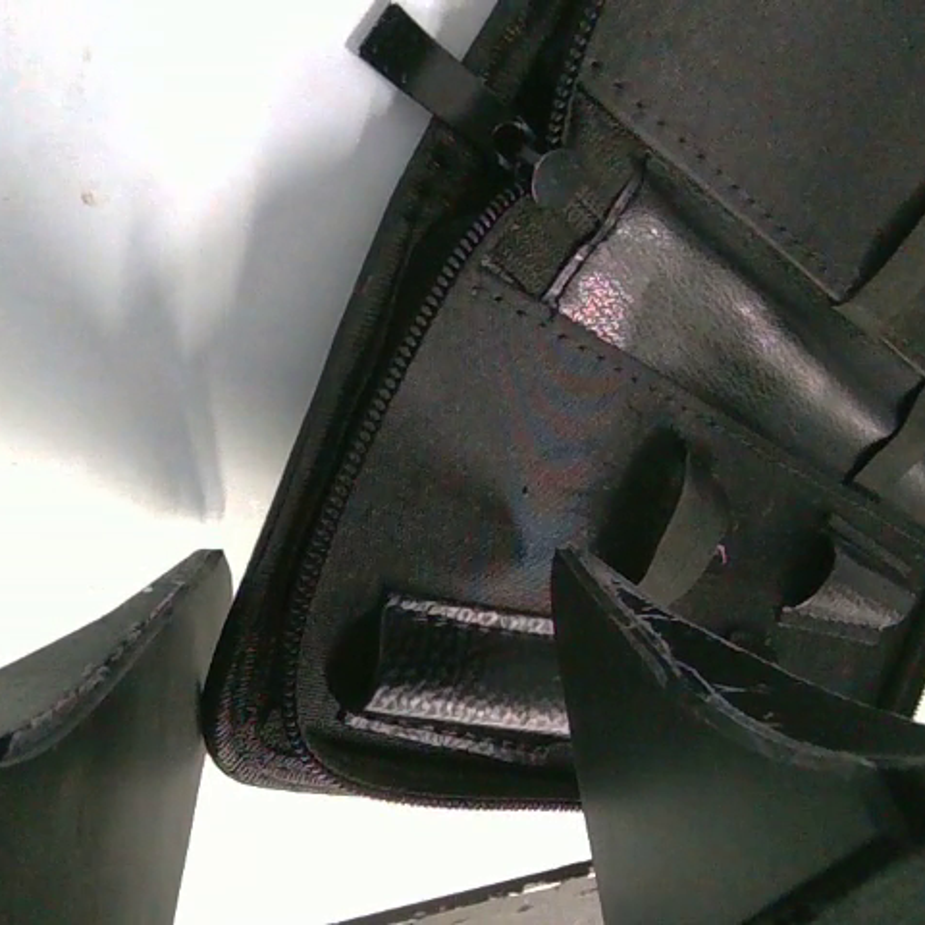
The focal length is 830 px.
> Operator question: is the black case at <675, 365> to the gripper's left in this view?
no
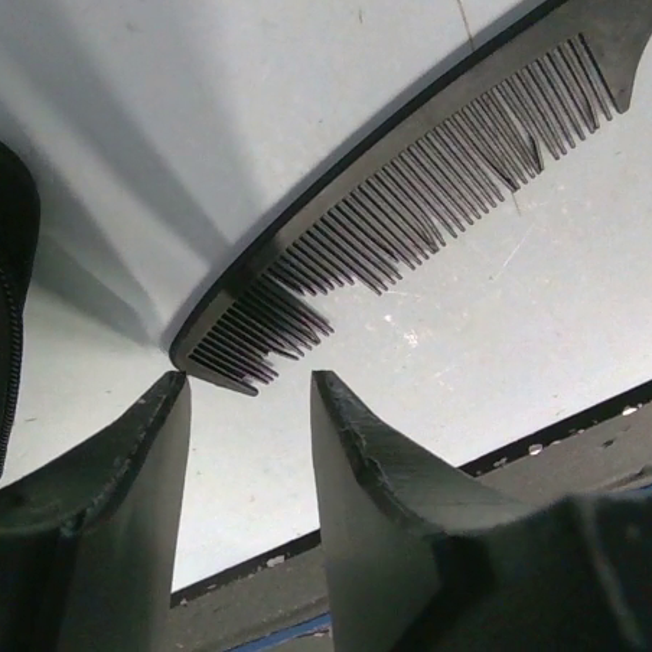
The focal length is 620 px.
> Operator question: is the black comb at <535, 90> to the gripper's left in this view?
no
